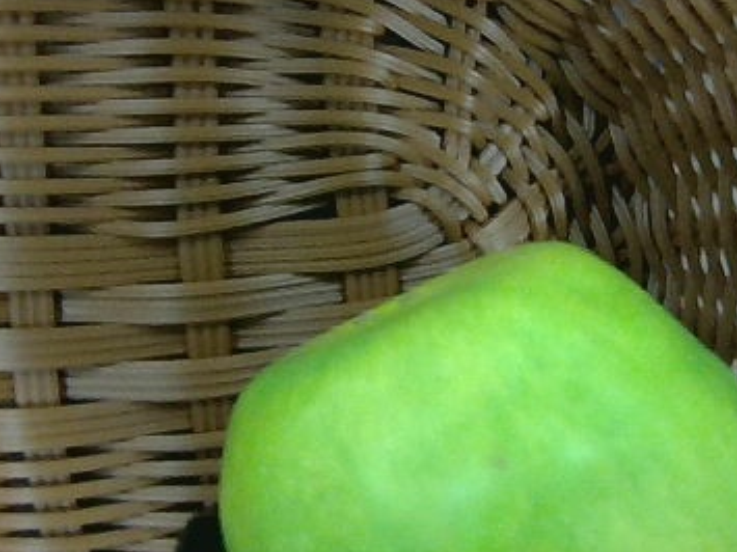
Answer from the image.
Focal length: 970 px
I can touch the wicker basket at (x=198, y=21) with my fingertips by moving 5.9 cm left, 8.8 cm up and 4.1 cm forward.
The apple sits 4.1 cm from the gripper's fingertips.
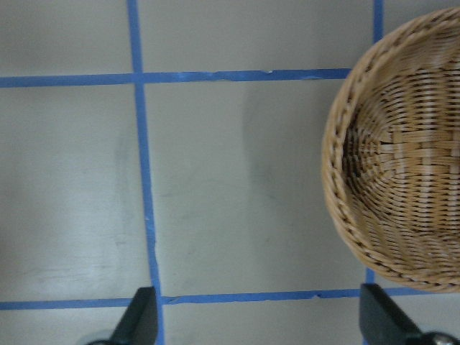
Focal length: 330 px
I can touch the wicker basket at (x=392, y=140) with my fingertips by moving 14.8 cm right, 7.0 cm up and 18.4 cm forward.
